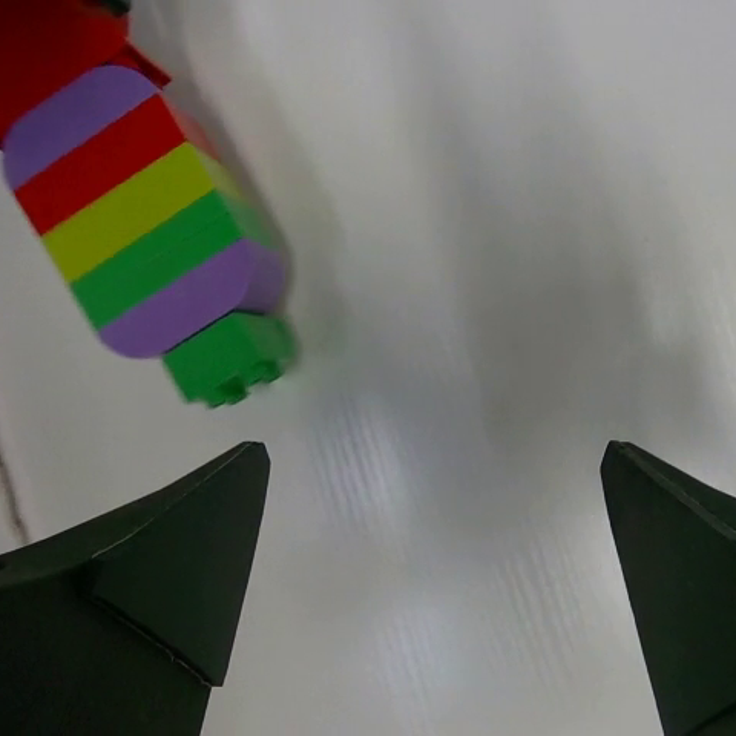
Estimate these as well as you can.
(1) Is the gap between the gripper fingertips and the purple brick @ x=243, y=279 larger than 3 inches, measured in a straight line?
[a] No
[b] Yes
Solution: b
(2) The gripper won't move. Which way, right or left in this image, does the green brick @ x=243, y=351 have to travel to get in line with it?
[a] left
[b] right
Solution: b
